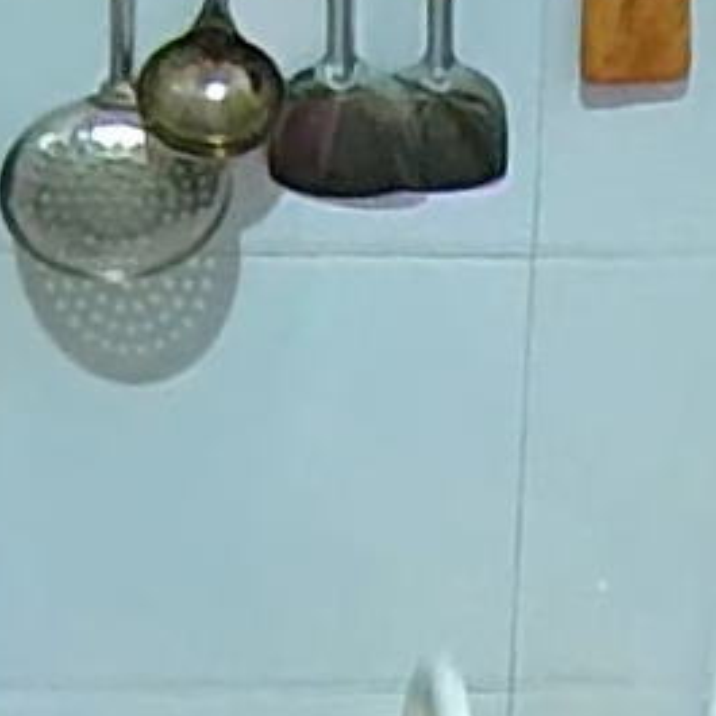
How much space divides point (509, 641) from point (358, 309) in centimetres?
25.1

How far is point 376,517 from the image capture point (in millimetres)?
1068

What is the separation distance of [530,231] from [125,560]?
1.118ft

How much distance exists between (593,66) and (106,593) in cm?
46.2

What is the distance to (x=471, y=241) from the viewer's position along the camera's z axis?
39.55 inches

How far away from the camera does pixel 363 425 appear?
1.044m

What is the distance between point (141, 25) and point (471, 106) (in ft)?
0.659

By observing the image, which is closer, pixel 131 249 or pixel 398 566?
pixel 131 249

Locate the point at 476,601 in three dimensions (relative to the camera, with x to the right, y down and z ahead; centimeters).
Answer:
(7.8, 16.0, 107.8)

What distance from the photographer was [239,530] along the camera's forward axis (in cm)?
106.7

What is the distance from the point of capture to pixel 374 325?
1019 millimetres

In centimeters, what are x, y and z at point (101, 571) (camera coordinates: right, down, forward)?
(-16.8, 13.9, 106.2)

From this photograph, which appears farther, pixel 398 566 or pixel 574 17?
pixel 398 566

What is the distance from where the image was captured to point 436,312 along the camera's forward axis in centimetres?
102.2

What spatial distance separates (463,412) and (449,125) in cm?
19.3

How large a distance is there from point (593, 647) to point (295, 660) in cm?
20.5

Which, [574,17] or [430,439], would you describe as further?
[430,439]

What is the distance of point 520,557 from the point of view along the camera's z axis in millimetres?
1084

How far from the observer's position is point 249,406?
1033mm

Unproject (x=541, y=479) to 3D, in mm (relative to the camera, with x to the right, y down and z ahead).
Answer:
(122, 80, 1083)

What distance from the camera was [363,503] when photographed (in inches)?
41.91
